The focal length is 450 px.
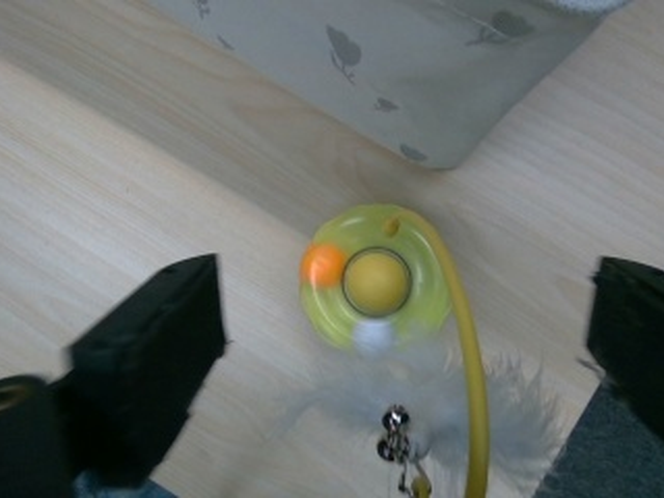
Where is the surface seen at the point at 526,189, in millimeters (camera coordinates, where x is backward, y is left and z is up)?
(-286, -127, 39)

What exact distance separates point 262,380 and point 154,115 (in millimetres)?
193

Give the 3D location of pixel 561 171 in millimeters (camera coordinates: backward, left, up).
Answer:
(-283, -150, 51)

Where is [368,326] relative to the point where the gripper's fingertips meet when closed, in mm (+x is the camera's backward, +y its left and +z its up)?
(-129, -3, -35)

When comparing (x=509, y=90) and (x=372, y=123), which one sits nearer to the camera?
(x=509, y=90)

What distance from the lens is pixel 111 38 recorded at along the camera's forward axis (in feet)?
1.046

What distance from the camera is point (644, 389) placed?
76 mm

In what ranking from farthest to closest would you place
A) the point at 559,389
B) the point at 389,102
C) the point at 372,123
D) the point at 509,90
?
1. the point at 559,389
2. the point at 372,123
3. the point at 389,102
4. the point at 509,90

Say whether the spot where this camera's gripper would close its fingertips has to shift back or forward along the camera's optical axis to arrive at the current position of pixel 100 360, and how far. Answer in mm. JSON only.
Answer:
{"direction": "back", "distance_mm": 48}

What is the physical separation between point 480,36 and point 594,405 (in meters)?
0.963

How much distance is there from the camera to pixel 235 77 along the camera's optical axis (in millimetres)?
308

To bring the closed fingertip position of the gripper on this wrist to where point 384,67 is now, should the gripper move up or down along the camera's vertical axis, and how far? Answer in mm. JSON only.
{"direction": "up", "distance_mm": 78}

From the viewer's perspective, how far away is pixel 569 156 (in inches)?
11.15

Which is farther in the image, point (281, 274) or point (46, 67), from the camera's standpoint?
point (46, 67)

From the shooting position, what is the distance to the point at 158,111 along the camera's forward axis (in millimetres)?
313

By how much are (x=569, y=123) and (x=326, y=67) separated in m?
0.174

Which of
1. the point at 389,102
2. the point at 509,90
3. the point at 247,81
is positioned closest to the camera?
the point at 509,90

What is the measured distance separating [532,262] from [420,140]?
0.114 m

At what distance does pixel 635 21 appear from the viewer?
0.919ft

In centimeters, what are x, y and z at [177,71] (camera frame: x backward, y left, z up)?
(-31.3, 10.4, 12.0)

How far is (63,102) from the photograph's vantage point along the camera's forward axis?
321mm

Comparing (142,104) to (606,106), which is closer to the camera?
(606,106)

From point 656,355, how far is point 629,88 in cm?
27.9

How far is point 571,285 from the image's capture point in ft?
0.922

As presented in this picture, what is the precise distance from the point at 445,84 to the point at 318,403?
0.215 meters

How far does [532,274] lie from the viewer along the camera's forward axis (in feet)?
0.931

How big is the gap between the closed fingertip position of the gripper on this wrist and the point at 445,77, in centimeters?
8.7
